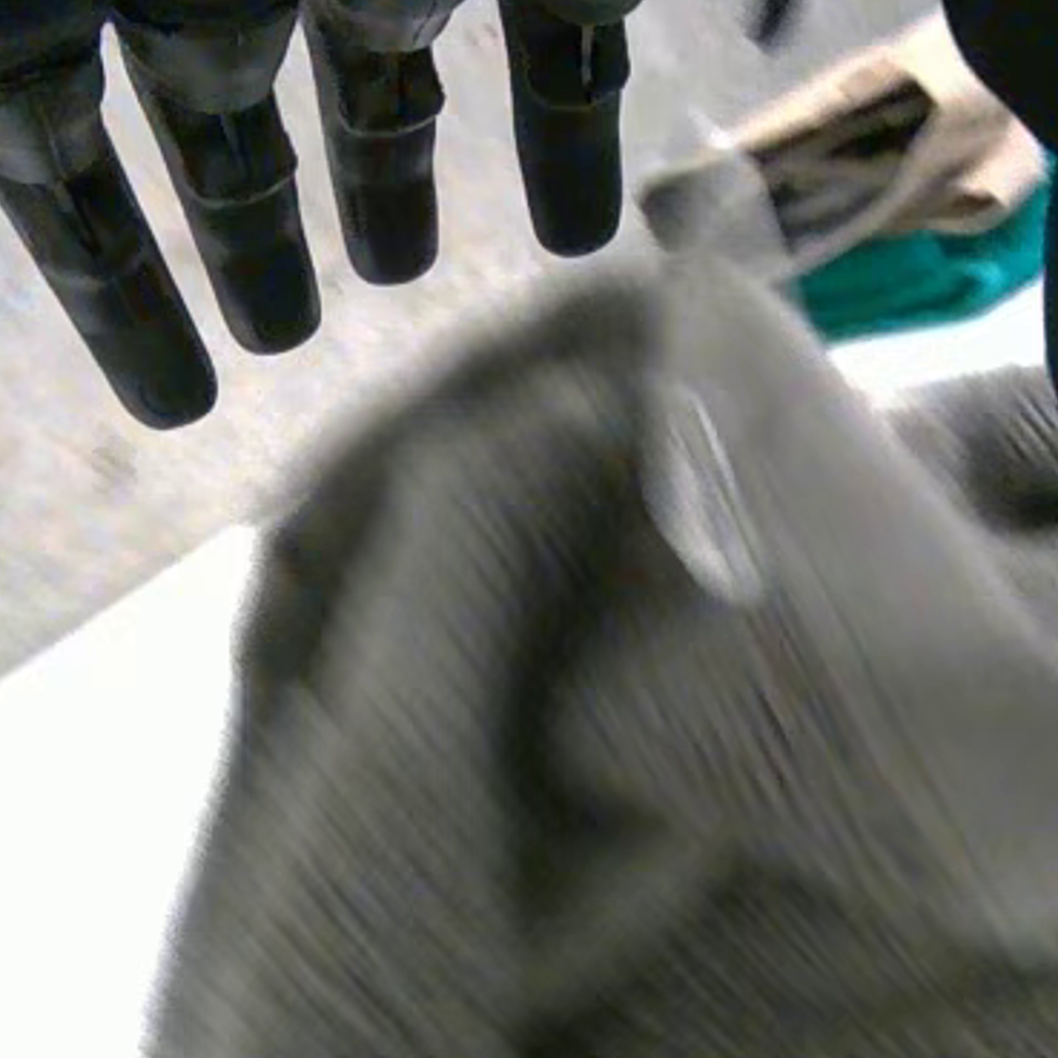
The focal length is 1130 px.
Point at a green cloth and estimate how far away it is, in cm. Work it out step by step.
Position in the image: (913, 282)
Endpoints: (920, 233), (949, 323)
Size in the image = √((949 − 920)² + (323 − 233)²) = 95 px
Real size ≈ 4.1 cm
Distance from the camera = focal length × real size / size in the image = 1130 × 4.1 / 95 = 48.8 cm
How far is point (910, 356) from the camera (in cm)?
47.7
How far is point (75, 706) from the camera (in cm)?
52.6
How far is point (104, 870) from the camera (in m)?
0.36
